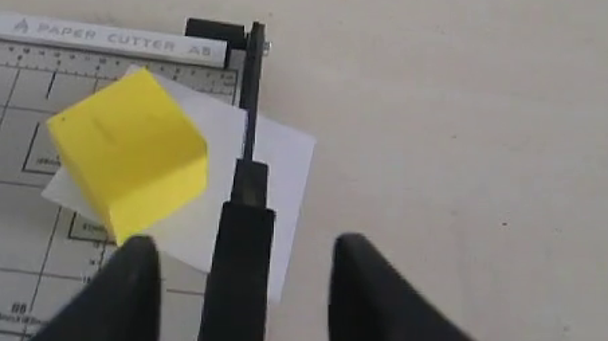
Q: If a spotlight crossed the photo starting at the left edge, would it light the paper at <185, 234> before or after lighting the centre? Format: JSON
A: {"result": "before"}
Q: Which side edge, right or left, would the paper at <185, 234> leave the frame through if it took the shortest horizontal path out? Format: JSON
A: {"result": "left"}
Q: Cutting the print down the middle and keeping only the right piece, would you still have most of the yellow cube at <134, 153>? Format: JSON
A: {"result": "no"}
